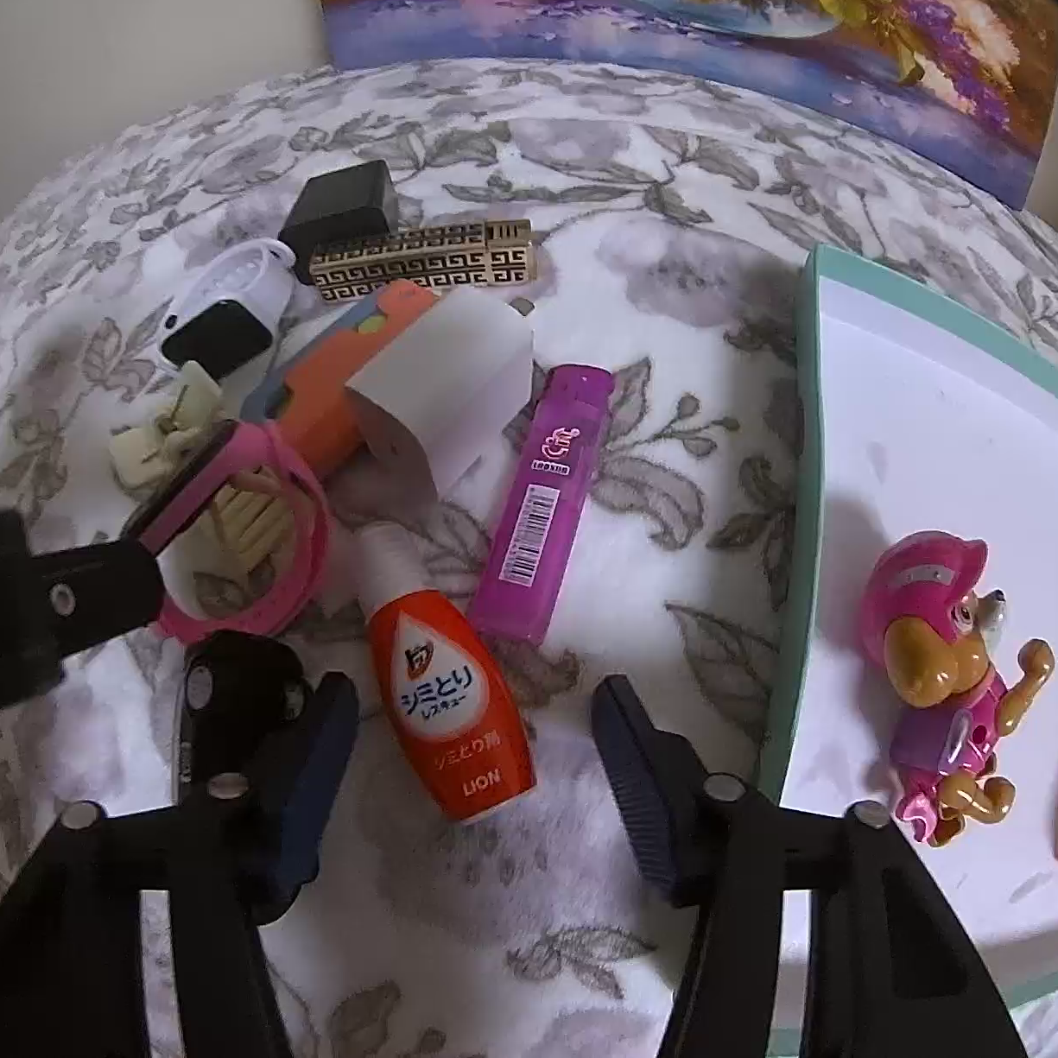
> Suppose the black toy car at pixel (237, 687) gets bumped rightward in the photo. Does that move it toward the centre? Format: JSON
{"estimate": "yes"}
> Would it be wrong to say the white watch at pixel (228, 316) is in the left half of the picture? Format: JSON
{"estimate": "no"}
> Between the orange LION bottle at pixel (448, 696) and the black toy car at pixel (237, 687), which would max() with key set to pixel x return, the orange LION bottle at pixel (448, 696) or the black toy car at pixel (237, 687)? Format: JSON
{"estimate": "the orange LION bottle"}
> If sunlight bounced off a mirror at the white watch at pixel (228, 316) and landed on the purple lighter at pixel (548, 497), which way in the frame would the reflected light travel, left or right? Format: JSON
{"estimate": "right"}
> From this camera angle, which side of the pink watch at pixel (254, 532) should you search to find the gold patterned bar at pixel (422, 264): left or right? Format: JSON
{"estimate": "right"}
